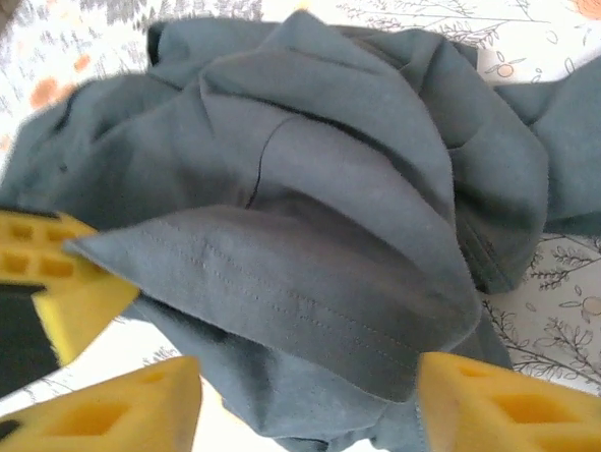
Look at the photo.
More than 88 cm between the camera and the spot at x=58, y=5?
Nope.
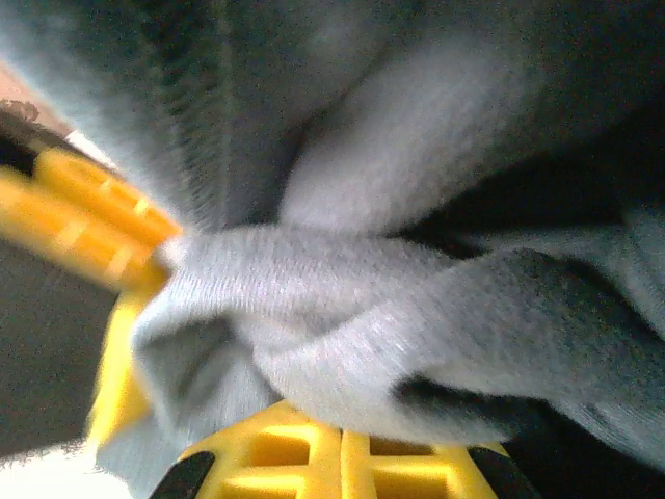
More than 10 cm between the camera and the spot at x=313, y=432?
Nope.
